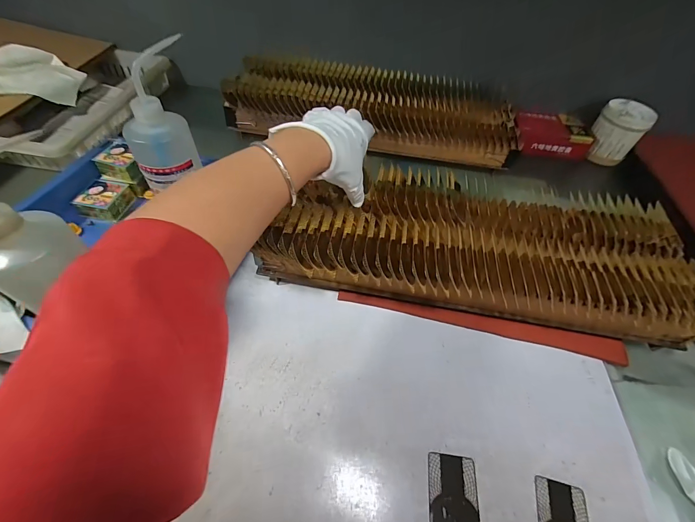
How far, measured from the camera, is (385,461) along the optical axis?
337mm

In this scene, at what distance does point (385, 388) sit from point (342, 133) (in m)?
0.285

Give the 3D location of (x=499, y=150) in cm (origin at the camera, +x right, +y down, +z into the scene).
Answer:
(29.3, -21.3, 62.1)

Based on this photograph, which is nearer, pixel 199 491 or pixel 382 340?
pixel 199 491

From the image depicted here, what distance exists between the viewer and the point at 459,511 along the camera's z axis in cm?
31.2

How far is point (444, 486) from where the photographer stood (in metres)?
0.325

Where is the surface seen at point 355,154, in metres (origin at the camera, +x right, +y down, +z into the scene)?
(0.008, -0.111, 0.336)

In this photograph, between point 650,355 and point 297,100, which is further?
point 297,100

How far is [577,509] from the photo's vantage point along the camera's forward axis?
32.2cm

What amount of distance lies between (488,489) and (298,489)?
19.1 centimetres

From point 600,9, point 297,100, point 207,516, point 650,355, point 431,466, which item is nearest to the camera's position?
point 207,516

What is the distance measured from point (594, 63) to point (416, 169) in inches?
30.57

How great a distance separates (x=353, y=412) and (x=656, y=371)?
40.6cm

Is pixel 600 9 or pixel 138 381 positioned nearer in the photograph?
pixel 138 381

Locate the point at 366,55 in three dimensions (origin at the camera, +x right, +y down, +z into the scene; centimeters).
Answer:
(5.1, -56.5, 88.6)

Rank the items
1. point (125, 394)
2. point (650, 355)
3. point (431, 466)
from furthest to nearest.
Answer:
1. point (650, 355)
2. point (431, 466)
3. point (125, 394)

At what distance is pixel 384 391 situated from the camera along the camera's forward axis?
0.375 meters

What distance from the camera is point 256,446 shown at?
0.333 metres

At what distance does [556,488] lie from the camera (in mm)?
332

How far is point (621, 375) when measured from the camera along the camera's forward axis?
1.395 ft

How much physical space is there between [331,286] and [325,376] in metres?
0.121

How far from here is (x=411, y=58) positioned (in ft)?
2.806

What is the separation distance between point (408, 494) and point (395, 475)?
0.020m
